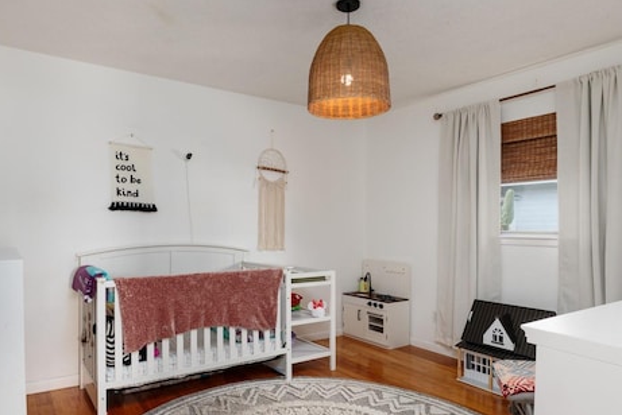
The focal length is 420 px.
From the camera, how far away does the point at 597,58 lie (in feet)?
9.65

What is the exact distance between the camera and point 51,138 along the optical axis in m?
2.85

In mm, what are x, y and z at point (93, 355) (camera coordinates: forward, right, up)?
(2438, -1322, -898)

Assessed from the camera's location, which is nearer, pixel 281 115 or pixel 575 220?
pixel 575 220

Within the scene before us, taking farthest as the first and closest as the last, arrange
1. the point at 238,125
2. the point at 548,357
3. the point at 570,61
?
the point at 238,125
the point at 570,61
the point at 548,357

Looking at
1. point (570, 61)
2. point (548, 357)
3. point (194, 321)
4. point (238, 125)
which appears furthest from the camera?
point (238, 125)

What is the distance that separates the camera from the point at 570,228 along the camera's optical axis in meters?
2.95

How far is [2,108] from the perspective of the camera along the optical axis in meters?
2.68

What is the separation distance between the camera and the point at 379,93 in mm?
1867

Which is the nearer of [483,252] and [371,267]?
[483,252]

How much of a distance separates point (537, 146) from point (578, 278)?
99cm

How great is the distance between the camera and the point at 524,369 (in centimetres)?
242

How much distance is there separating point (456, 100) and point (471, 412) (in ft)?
8.19

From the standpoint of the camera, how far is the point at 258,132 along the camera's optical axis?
389 centimetres

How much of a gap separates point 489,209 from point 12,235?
344 centimetres

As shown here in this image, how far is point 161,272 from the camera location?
325cm

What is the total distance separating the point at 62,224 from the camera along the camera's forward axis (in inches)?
113

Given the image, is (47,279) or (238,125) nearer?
(47,279)

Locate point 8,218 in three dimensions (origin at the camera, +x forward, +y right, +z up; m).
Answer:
(2.67, -2.00, -0.08)

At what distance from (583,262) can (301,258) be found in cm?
227

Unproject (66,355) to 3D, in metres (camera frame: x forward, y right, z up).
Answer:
(2.83, -1.73, -1.05)

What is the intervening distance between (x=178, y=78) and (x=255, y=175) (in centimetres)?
104

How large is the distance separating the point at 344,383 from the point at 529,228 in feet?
5.93
